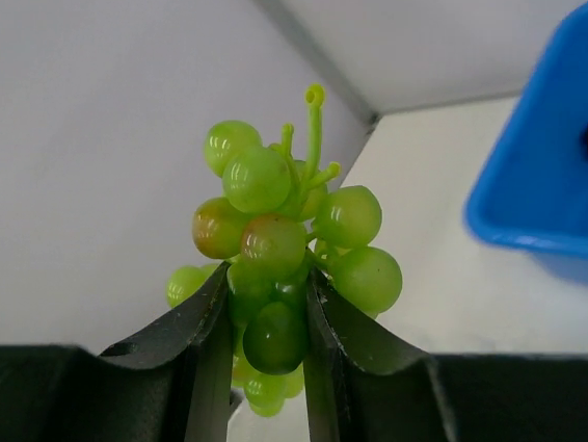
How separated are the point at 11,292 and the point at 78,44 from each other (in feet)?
1.287

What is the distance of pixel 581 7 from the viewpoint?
43.7cm

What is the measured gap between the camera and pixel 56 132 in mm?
603

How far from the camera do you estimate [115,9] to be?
2.051 ft

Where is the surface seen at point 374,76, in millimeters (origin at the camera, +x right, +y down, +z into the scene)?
(155, -279, 786)

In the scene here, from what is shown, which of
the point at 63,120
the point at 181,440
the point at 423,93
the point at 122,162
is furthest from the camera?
the point at 423,93

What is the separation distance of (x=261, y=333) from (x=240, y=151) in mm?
57

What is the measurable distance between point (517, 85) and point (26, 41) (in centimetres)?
73.3

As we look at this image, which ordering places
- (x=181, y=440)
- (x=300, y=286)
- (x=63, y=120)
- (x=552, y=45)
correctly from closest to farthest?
(x=181, y=440) → (x=300, y=286) → (x=552, y=45) → (x=63, y=120)

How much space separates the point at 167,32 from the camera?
2.199ft

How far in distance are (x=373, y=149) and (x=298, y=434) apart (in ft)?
1.714

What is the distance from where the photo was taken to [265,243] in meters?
0.122

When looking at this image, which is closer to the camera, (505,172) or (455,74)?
(505,172)

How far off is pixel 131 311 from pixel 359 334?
2.263ft

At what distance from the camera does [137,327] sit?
702mm

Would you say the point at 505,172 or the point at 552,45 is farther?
the point at 552,45

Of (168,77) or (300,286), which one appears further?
(168,77)

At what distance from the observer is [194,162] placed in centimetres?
72.1

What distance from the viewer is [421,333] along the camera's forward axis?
0.496 m

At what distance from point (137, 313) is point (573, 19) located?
733 millimetres

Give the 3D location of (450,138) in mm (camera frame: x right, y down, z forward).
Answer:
(254, -133, 666)

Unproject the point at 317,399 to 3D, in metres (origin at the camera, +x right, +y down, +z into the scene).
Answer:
(0.005, 0.040, 0.091)

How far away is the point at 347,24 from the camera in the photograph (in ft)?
2.304
